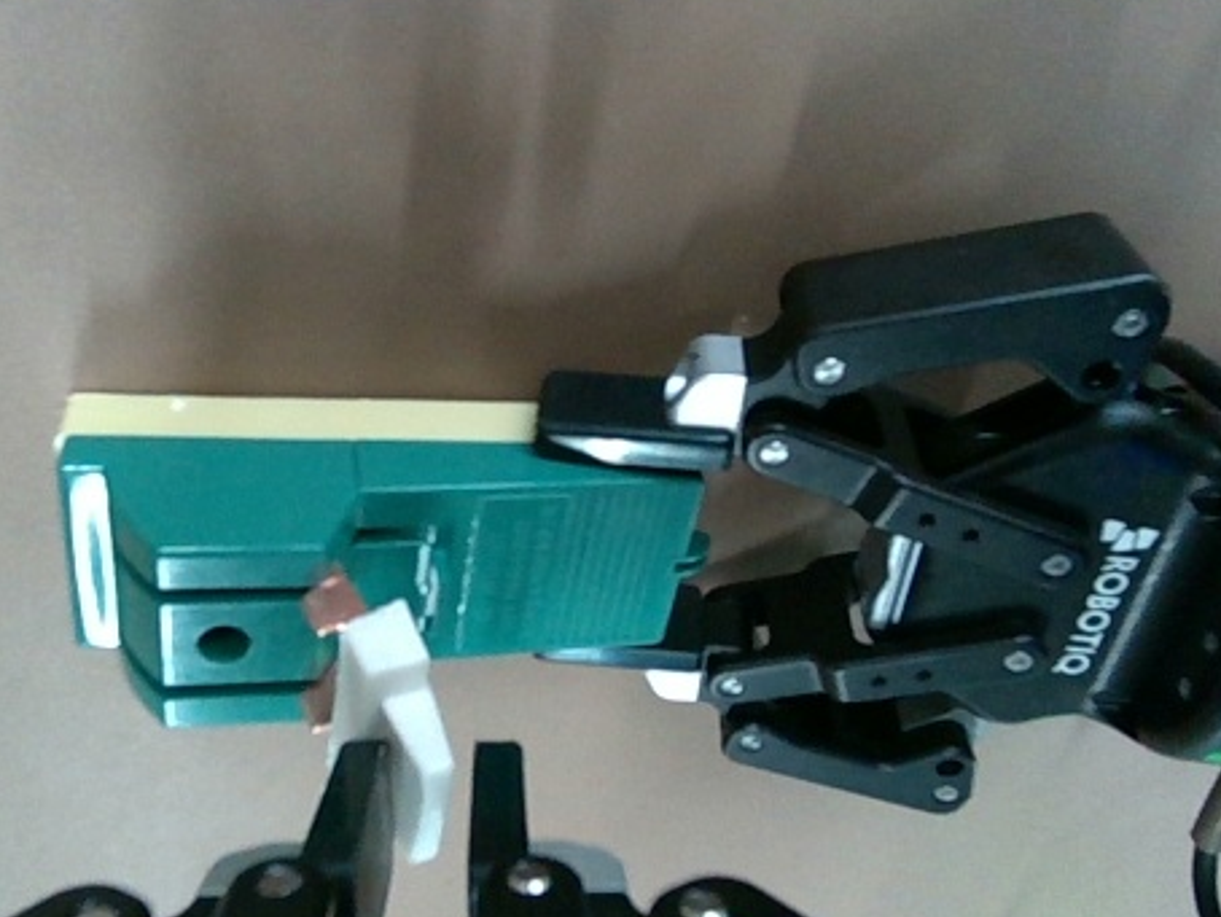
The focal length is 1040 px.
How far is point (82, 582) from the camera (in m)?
0.184
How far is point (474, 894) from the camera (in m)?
0.121
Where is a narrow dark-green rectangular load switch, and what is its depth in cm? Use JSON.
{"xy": [211, 506], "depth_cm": 17.4}
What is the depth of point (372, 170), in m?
0.183
